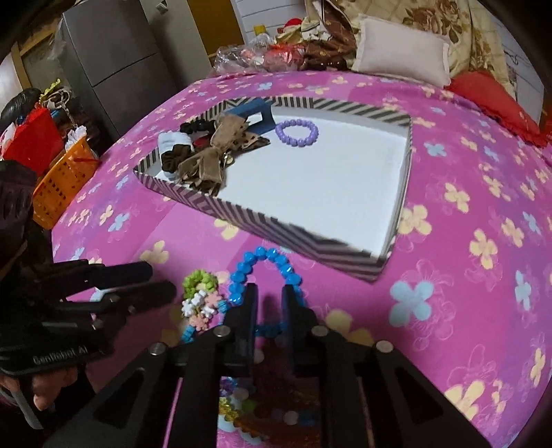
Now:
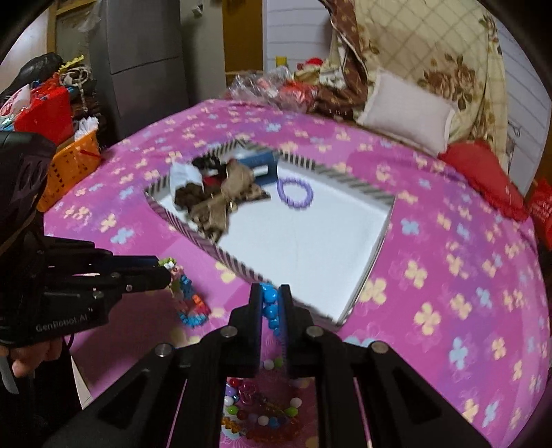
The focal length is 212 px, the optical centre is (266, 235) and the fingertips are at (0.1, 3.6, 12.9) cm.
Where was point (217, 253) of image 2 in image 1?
[215, 204]
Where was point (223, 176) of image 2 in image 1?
[214, 135]
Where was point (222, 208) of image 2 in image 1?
[214, 162]
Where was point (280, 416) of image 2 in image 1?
[315, 409]
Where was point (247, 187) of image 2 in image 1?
[241, 136]
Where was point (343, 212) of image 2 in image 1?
[356, 141]
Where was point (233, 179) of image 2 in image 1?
[223, 128]
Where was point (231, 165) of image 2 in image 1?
[220, 119]
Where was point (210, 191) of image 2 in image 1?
[200, 149]
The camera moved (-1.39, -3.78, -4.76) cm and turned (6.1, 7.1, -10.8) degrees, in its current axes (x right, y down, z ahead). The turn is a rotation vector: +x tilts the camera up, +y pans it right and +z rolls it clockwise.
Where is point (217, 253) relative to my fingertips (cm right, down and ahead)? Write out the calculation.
Match in image 1: (215, 204)
Lens distortion: small
With the camera's turn undone = (215, 204) rotated by (-6.1, -7.1, 10.8) degrees = (192, 214)
Shift in y = 214 − 253 = -39 px
Pixels from centre = 214 − 235 = -21 px
Depth = (focal length × move down − pixels from centre × move ahead) ÷ shift = (212 × (-3.78) − (-21) × (-4.76)) ÷ (-39) = (-801.36 − 99.96) ÷ (-39) = -901.32 ÷ (-39) = 23.1 cm
Right of the camera = (x − centre x) × depth ÷ focal length = (217 − 266) × 23.1 ÷ 212 = -5.3 cm
Down from the camera = (y − centre y) × depth ÷ focal length = (253 − 235) × 23.1 ÷ 212 = 2.0 cm
From the fingertips = (right, down, depth) − fingertips = (-5.3, 2.0, 23.1) − (0.1, 3.6, 12.9) = (-5.4, -1.6, 10.2) cm
Between the fingers? no
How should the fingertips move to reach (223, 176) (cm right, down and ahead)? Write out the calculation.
Match in image 1: (214, 135)
Lens distortion: too large to triangulate
Depth ≈ 34.0 cm
Right of the camera ≈ -7.2 cm
Down from the camera ≈ -9.9 cm
From the fingertips = (right, down, depth) − fingertips = (-7.2, -9.9, 34.0) − (0.1, 3.6, 12.9) = (-7.3, -13.5, 21.1) cm
Between the fingers? no
